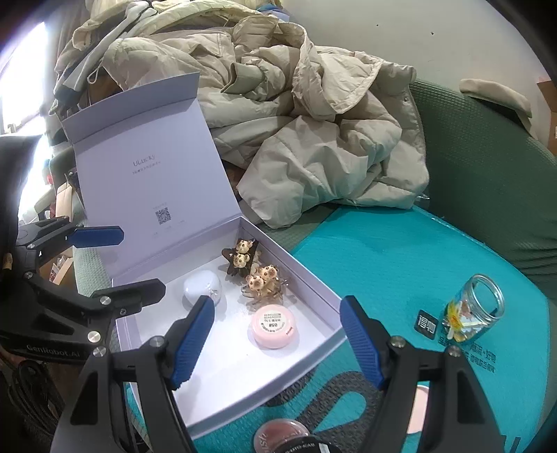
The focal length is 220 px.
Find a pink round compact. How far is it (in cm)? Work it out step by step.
Location: (273, 323)
Edges: (252, 331), (295, 321)
Apparent size = √((295 - 252)² + (331 - 321)²) = 44 px
Actual size ≈ 4.7 cm
Distance from the camera = focal length × actual size / apparent size = 220 × 4.7 / 44 = 23.5 cm
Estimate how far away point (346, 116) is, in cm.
38.4
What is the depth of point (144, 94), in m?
0.21
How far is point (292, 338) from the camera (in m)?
0.23
